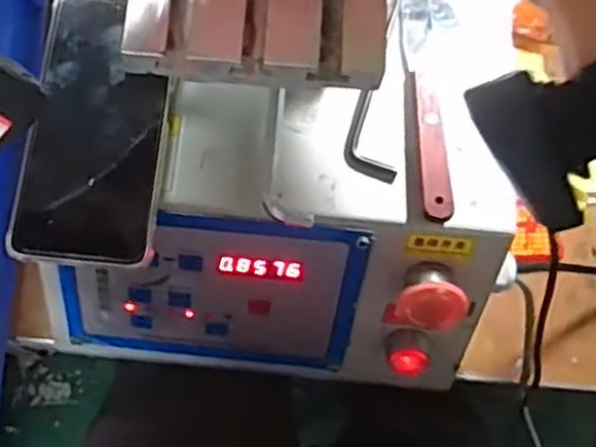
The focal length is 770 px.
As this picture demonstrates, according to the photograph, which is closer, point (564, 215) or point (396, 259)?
point (564, 215)

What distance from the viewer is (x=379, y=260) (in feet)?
1.508

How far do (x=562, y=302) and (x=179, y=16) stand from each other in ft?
1.299

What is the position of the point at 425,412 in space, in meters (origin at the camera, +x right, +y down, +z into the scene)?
(0.105, 0.158, 0.673)

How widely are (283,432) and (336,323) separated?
16.8cm

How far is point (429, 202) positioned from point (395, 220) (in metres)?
0.022

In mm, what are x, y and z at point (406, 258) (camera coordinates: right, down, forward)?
(61, 19, 455)

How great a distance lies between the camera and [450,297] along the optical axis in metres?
0.447

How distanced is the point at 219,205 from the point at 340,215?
2.68 inches

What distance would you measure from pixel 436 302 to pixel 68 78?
24.5 centimetres

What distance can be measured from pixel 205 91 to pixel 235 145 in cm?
3.8

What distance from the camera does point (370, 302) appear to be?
48.5 centimetres

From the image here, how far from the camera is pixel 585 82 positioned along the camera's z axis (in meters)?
0.316

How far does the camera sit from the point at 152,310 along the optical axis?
493 millimetres

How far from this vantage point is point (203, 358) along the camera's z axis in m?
0.534

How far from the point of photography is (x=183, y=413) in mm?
584

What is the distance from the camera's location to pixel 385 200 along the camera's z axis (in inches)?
17.24

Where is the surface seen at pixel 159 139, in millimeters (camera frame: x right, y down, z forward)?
(-79, -48, 428)

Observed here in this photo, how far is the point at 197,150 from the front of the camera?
43.8 centimetres
